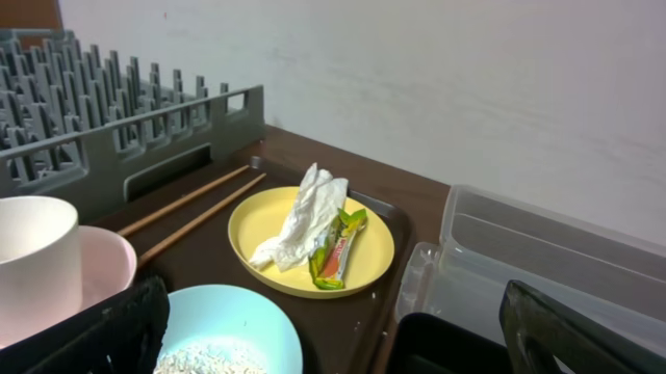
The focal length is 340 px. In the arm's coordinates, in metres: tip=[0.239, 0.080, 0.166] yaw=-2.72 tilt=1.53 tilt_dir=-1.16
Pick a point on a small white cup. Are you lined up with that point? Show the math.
Small white cup: pixel (37, 264)
Spot straight below the gripper: below the picture
Offset right in the picture ~ -0.169 m
Offset up in the picture ~ 0.091 m
Picture right, in the arm's axes = (cos(yaw), sin(yaw)) = (cos(-2.72), sin(-2.72)) = (-0.912, -0.409)
Picture up, in the arm's axes = (-sin(yaw), cos(yaw)) = (0.409, -0.912)
Move = offset right * picture right + offset up * picture up = -0.169 * (-0.912, -0.409) + 0.091 * (0.409, -0.912) = (0.191, -0.014) m
New position = tip + move = (0.239, 0.080) + (0.191, -0.014) = (0.430, 0.066) m
Length of the move = sqrt(0.191**2 + (-0.014)**2) = 0.192 m
Lined up (within 0.02 m)? 0.192 >= 0.02, so no
